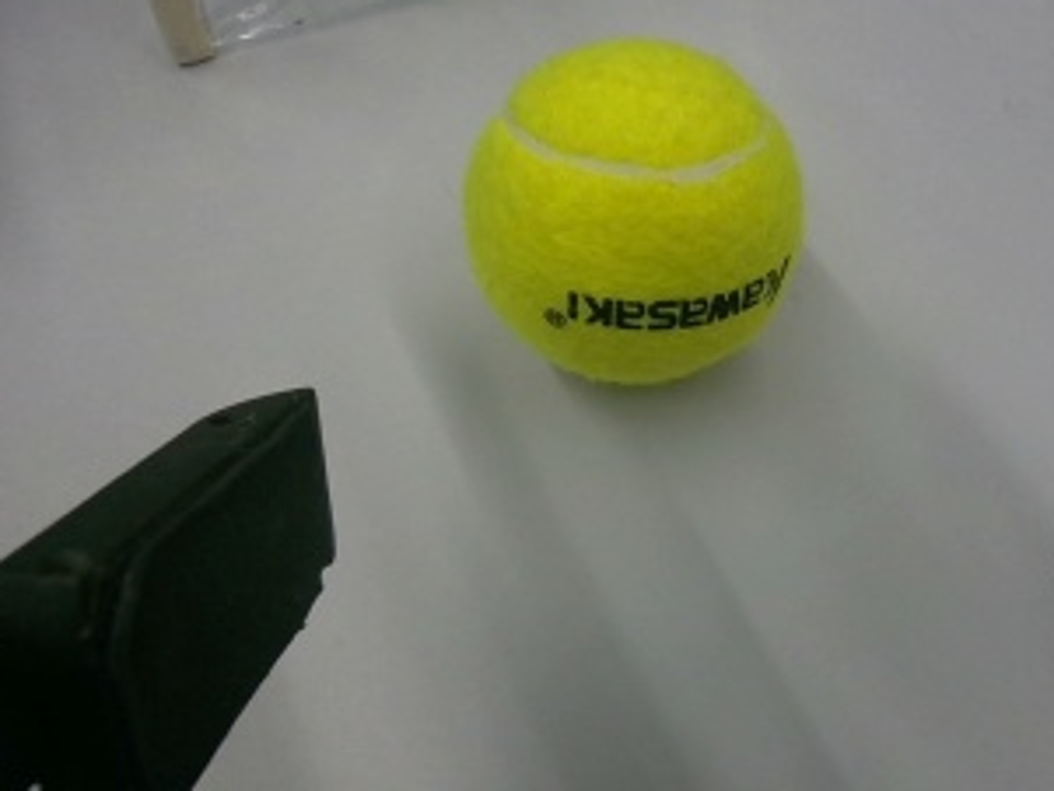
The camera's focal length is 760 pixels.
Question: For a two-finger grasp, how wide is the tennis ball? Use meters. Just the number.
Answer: 0.060

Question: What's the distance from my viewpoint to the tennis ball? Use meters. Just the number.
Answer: 0.121

